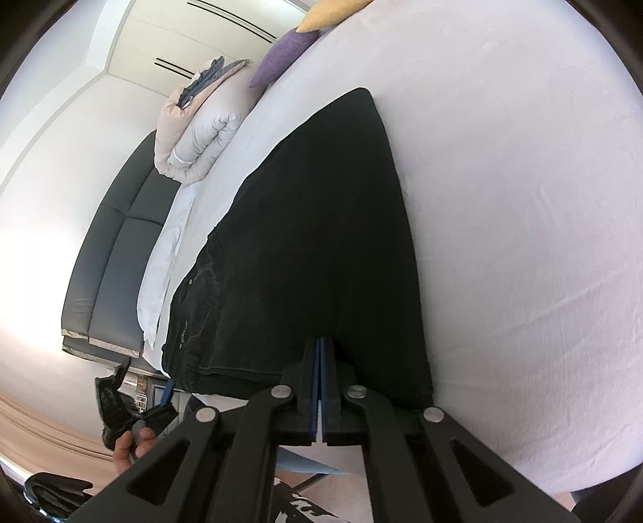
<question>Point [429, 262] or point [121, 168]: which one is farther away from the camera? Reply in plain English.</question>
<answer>It would be point [121, 168].</answer>
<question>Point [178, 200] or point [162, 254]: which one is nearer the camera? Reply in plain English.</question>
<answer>Point [162, 254] sits closer.</answer>
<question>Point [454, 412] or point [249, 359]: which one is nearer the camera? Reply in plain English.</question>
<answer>Going with point [454, 412].</answer>
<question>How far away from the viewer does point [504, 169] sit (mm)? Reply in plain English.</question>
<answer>Maybe 78 millimetres.</answer>
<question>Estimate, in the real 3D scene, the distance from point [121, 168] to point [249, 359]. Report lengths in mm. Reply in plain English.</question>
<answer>2046 millimetres or so.</answer>
